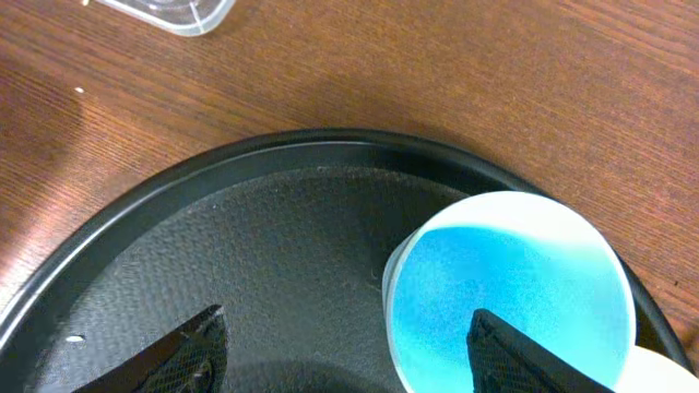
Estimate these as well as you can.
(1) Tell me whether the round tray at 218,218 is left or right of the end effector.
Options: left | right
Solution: left
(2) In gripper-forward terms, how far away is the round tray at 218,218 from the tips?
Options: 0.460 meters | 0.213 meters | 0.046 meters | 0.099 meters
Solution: 0.099 meters
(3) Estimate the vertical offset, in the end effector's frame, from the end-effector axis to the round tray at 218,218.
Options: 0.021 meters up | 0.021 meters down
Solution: 0.021 meters down
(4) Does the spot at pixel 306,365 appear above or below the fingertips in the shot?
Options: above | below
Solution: below
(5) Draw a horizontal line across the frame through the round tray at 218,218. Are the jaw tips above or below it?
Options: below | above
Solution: below
